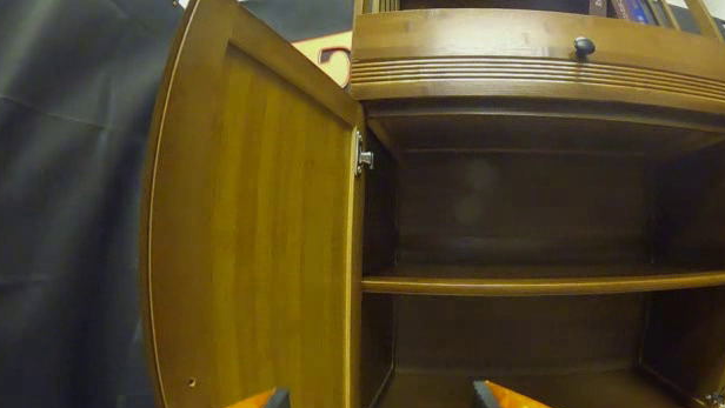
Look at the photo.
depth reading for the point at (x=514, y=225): 27 in
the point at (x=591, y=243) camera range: 26 in
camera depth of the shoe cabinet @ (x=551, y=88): 15 in
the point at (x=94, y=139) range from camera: 28 in
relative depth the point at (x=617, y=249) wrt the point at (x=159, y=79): -12 in
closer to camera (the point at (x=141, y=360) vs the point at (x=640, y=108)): The point at (x=640, y=108)
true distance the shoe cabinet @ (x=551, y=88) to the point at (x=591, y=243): 17 in
